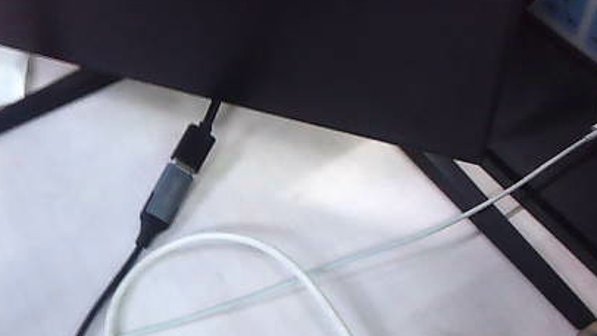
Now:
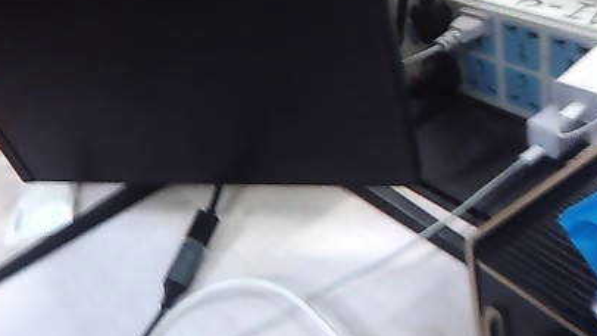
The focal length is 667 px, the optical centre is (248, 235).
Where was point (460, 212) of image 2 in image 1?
[514, 189]
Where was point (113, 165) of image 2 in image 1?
[81, 46]
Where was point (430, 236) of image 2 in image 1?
[472, 215]
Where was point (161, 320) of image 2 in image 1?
[135, 263]
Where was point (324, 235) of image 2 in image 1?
[341, 182]
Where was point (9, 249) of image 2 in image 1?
out of view
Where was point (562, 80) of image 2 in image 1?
out of view
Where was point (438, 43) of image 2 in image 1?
out of view
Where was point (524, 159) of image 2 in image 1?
out of view
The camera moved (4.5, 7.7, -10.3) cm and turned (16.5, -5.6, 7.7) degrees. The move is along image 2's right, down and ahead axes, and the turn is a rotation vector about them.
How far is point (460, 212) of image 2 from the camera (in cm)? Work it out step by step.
Same point in image 1: (514, 189)
Lens distortion: small
Corrected for the turn = (514, 189) rotated by (-16.5, 5.6, -7.7) degrees = (602, 343)
Shift in x = 602 - 460 = 142 px
Pixels from centre = 602 - 248 = 354 px
Depth = (focal length · move right - pixels from centre · move ahead) / shift = (667 · 4.5 - 354 · (-10.3)) / 142 = (3001.5 - (-3646.2)) / 142 = 6647.7 / 142 = 46.8 cm
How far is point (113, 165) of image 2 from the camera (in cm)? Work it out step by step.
Same point in image 1: (81, 46)
Lens distortion: small
Corrected for the turn = (81, 46) rotated by (-16.5, 5.6, -7.7) degrees = (144, 263)
Shift in y = 263 - 165 = 98 px
Pixels from centre = 263 - 235 = 28 px
Depth = (focal length · move down - pixels from centre · move ahead) / shift = (667 · 7.7 - 28 · (-10.3)) / 98 = (5135.9 - (-288.4)) / 98 = 5424.3 / 98 = 55.4 cm
